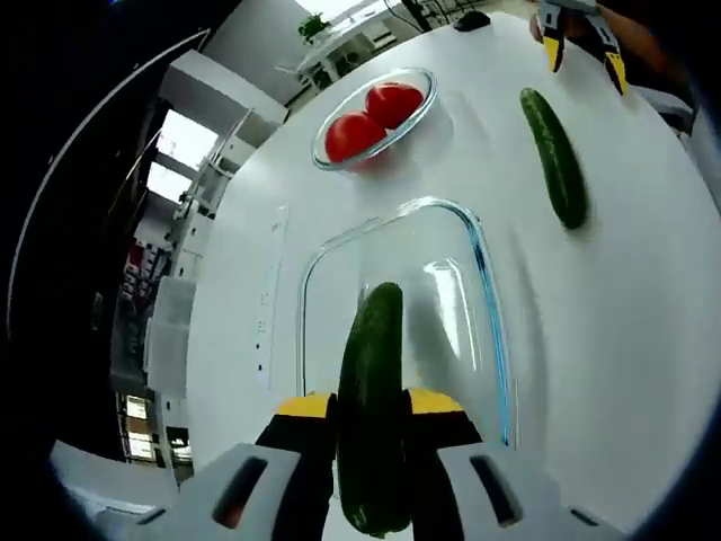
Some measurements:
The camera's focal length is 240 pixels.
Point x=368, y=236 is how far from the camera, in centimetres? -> 24.2 centimetres.
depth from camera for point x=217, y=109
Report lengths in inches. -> 104.9 inches.
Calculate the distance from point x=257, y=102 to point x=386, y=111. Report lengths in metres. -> 4.193 metres.
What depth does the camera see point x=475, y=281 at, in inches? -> 6.4 inches.
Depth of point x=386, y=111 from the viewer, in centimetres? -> 21.3 centimetres.
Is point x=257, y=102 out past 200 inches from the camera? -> No.
